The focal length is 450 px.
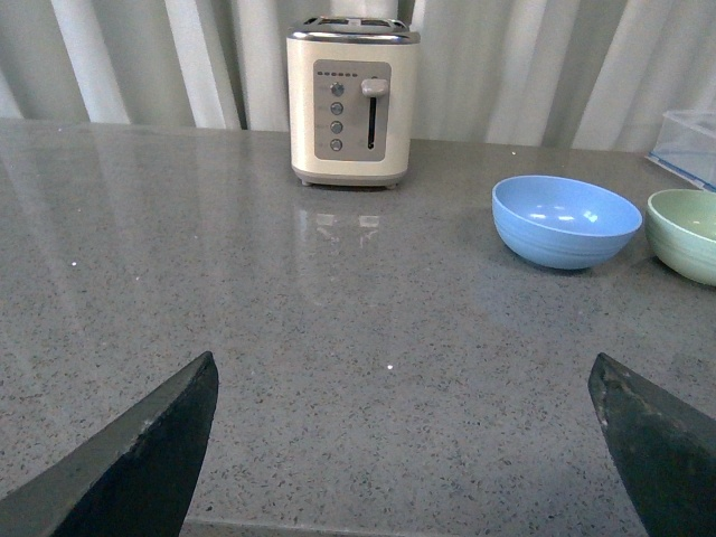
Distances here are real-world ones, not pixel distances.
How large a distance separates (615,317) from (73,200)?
22.87 inches

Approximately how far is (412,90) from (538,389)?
36.3 centimetres

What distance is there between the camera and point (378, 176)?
0.545 meters

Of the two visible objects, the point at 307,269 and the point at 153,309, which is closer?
the point at 153,309

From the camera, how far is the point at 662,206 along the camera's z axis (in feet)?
1.501

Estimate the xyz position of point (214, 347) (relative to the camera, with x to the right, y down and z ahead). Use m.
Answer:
(-0.102, 0.051, 0.316)

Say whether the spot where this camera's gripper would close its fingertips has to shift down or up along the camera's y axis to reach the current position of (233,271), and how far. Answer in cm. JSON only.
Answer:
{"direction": "up", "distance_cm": 2.5}

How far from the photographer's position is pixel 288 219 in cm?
49.4

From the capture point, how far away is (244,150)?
27.35 inches

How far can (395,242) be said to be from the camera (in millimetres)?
459

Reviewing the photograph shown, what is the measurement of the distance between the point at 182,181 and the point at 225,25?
0.323 meters

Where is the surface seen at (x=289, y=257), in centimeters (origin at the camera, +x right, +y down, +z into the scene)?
(-6.5, -1.6, 42.6)

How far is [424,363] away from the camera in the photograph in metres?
0.311

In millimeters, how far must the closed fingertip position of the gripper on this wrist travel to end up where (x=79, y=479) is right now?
62

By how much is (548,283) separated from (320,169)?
29.2 cm

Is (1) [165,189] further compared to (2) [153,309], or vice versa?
(1) [165,189]

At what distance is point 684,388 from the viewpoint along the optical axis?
0.301 metres

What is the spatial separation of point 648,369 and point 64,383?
0.396 metres

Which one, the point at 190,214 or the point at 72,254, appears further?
the point at 190,214

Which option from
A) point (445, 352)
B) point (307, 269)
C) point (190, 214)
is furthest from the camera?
point (190, 214)

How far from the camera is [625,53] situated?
2.242ft

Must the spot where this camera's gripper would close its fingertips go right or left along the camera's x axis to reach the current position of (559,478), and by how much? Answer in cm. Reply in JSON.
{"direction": "right", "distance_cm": 10.1}

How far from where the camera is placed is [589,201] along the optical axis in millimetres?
453

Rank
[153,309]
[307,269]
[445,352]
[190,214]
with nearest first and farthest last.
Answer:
[445,352] → [153,309] → [307,269] → [190,214]

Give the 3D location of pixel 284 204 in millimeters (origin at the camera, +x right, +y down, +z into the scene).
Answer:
(-86, -84, 529)

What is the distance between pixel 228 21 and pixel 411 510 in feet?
2.528

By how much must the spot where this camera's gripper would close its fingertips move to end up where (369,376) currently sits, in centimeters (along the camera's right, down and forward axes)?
(-0.1, 4.6, 19.7)
